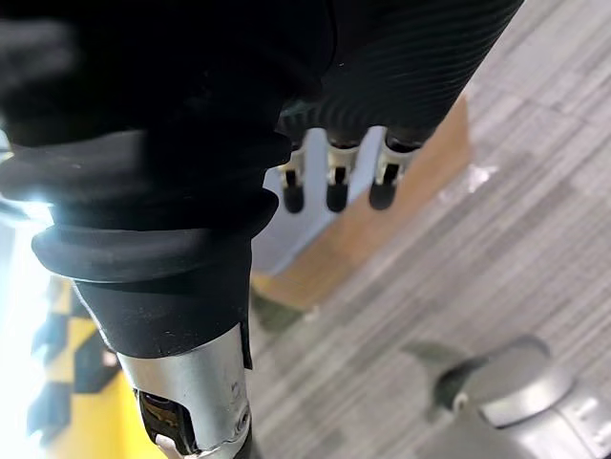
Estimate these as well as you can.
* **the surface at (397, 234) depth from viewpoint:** 63cm
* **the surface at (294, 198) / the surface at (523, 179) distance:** 58cm
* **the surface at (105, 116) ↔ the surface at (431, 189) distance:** 66cm
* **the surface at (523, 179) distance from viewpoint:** 54cm
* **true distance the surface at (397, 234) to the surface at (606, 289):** 34cm
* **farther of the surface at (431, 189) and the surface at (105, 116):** The surface at (431, 189)
